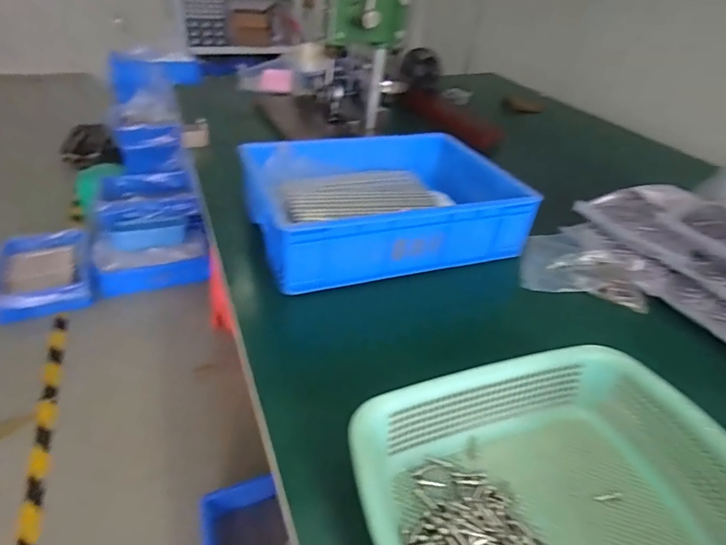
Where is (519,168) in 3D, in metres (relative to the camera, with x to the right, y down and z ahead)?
(0.413, -0.274, 1.209)

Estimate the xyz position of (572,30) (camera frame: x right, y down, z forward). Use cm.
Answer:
(96.2, -111.3, 210.2)

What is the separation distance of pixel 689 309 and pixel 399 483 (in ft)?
1.631

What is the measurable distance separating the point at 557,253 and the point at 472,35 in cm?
204.5

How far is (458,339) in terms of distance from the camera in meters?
0.780

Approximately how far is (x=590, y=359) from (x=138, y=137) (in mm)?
1946

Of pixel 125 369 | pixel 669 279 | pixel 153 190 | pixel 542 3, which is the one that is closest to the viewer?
pixel 669 279

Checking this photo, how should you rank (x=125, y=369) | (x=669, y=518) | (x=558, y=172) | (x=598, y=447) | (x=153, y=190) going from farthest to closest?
(x=153, y=190), (x=125, y=369), (x=558, y=172), (x=598, y=447), (x=669, y=518)

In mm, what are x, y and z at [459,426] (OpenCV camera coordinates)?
(94, 149, 443)

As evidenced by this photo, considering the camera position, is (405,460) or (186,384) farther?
(186,384)

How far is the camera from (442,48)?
2.452 metres

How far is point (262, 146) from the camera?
2.444 feet

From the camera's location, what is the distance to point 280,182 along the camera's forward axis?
743 mm

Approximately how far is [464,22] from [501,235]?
208.4 centimetres

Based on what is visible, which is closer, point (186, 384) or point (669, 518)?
point (669, 518)

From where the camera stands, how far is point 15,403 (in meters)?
1.331

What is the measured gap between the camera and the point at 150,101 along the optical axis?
6.714ft

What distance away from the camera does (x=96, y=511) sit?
1.028m

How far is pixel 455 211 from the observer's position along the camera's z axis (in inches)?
25.58

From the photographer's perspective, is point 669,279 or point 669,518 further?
point 669,279

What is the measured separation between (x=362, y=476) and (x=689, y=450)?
29.0cm

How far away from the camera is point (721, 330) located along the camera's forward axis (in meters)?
0.603

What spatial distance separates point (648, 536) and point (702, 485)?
2.43 inches
